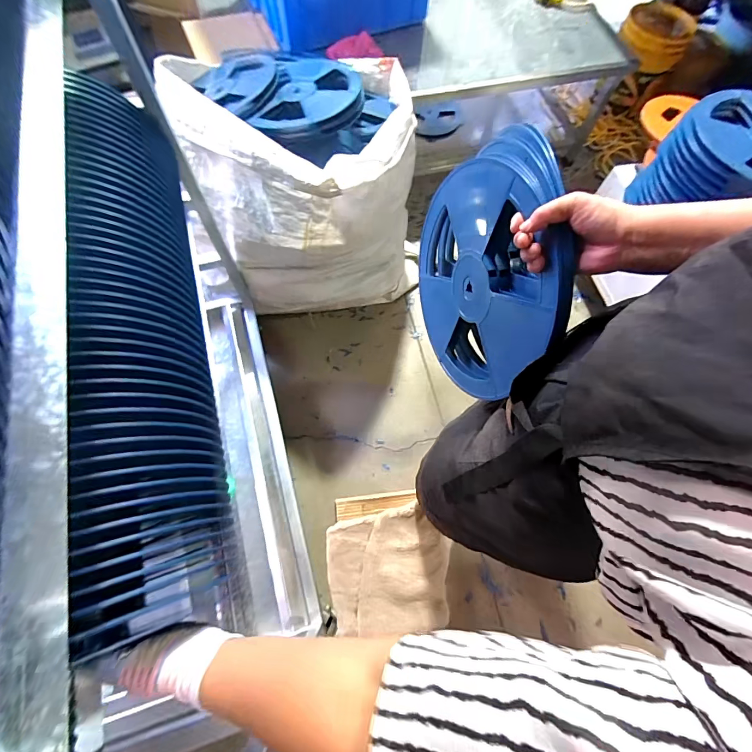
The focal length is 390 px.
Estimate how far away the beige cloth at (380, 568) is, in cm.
89.8
